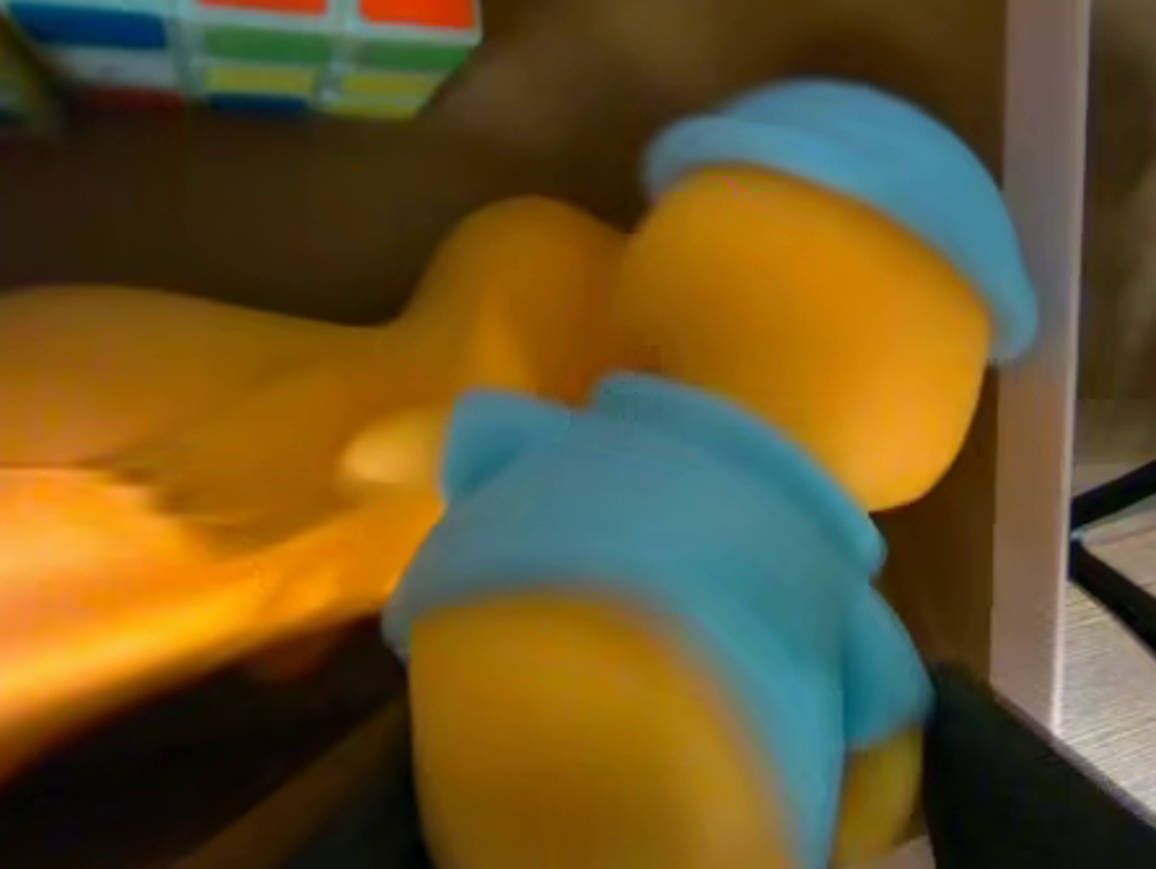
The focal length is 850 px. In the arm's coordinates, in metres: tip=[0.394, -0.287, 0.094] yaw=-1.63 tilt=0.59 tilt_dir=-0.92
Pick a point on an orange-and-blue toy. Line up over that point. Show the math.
Orange-and-blue toy: pixel (755, 463)
Spot straight below the gripper: (696, 710)
Offset right in the image ≈ 0.001 m
Offset up in the image ≈ 0.029 m
Image right, in the arm's axes = (cos(yaw), sin(yaw)) = (cos(-1.63), sin(-1.63)) = (-0.059, -0.998)
Image up, in the arm's axes = (-sin(yaw), cos(yaw)) = (0.998, -0.059)
Move = offset right × image right + offset up × image up = 0.001 × (-0.059, -0.998) + 0.029 × (0.998, -0.059) = (0.029, -0.003) m
Goal = tip + move = (0.394, -0.287) + (0.029, -0.003) = (0.423, -0.290) m
Length of the move = √(0.029² + (-0.003)²) = 0.029 m
Lined up before moving (within 0.02 m)? 0.029 ≥ 0.02, so no
